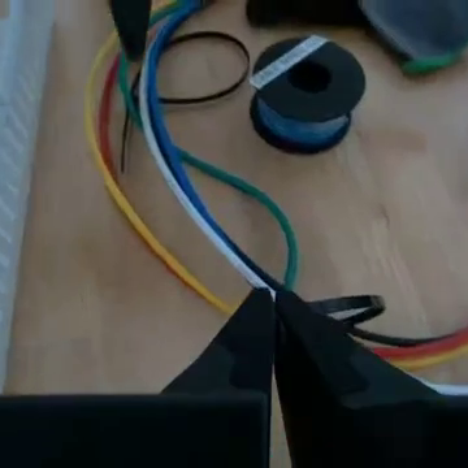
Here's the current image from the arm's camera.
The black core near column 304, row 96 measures 6.4 centimeters across.
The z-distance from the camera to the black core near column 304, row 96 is 25.5 centimeters.
